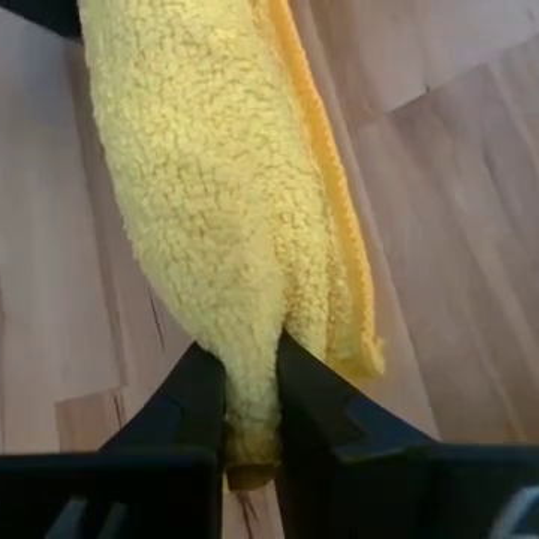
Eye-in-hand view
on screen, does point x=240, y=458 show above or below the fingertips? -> below
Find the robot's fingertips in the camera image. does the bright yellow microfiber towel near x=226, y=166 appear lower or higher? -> higher
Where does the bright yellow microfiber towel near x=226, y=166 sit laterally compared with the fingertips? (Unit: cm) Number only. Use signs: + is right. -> -0.5
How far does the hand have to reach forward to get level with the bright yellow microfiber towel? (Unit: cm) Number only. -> 0.7
